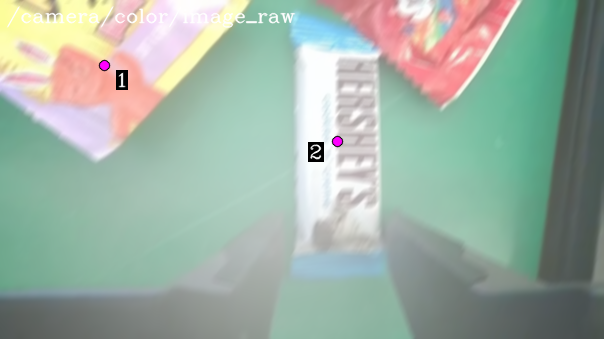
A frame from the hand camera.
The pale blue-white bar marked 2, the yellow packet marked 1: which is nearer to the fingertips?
The pale blue-white bar.
